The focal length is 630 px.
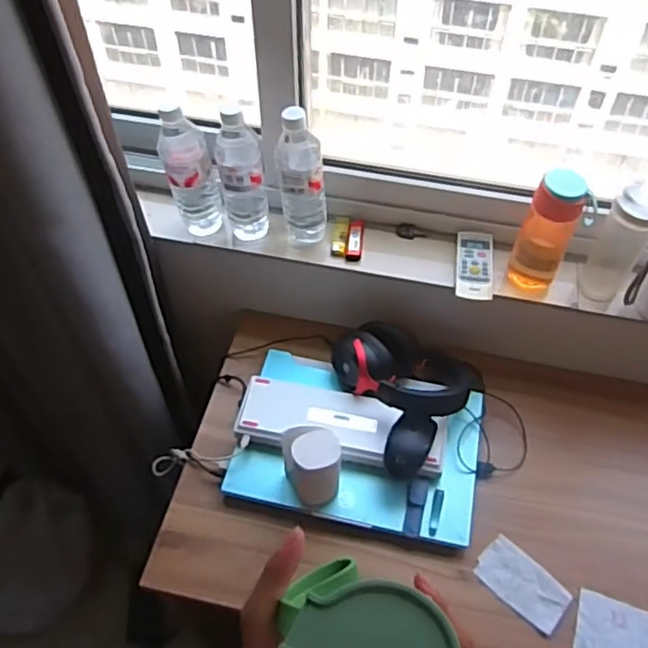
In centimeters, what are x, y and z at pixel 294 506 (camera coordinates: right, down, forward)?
(-4.2, 25.9, 89.4)

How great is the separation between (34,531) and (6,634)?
0.229m

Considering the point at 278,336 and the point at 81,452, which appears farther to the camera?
the point at 81,452

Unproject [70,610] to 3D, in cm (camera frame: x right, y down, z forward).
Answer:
(-59.1, 66.9, 147.9)

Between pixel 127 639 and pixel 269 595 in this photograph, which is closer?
pixel 269 595

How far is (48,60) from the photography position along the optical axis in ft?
2.188

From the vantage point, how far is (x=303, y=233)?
3.353ft

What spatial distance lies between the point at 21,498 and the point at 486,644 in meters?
1.154

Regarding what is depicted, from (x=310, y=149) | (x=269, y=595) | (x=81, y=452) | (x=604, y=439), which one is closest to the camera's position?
(x=269, y=595)

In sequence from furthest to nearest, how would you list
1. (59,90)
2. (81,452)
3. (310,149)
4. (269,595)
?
1. (81,452)
2. (310,149)
3. (59,90)
4. (269,595)

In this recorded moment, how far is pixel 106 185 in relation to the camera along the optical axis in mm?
800

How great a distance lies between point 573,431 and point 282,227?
0.572 m

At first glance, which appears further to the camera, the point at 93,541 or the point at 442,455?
the point at 93,541

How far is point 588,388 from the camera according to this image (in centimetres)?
105.8

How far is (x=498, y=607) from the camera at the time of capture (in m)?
0.840

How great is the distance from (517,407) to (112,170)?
0.705 m

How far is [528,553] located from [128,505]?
964mm

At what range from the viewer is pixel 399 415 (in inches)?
36.55

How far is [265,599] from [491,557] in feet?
2.207

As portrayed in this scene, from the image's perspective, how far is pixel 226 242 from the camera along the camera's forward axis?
3.458 feet

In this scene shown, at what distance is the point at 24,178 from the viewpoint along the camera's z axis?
0.791m

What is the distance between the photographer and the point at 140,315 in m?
0.998

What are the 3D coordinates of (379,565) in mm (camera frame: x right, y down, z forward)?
(78, 334, 872)
